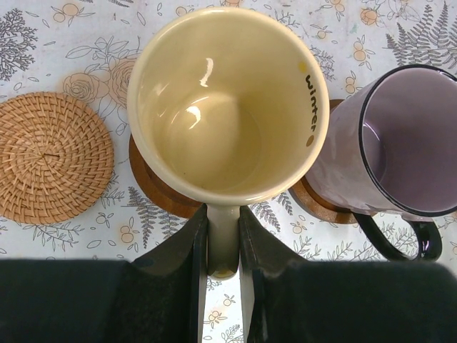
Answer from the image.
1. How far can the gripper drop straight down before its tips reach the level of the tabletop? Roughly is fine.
8 cm
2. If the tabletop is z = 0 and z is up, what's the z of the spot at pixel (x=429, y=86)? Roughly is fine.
9 cm
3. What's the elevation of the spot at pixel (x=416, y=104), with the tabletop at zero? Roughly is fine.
7 cm
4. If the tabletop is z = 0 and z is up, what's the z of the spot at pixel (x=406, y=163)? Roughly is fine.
4 cm
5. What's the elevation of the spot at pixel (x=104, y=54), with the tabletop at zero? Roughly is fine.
0 cm
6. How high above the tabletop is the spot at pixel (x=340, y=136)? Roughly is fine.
7 cm
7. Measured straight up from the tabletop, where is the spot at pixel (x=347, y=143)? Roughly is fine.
8 cm
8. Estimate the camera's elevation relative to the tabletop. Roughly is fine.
23 cm
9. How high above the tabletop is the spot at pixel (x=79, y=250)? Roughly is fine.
0 cm
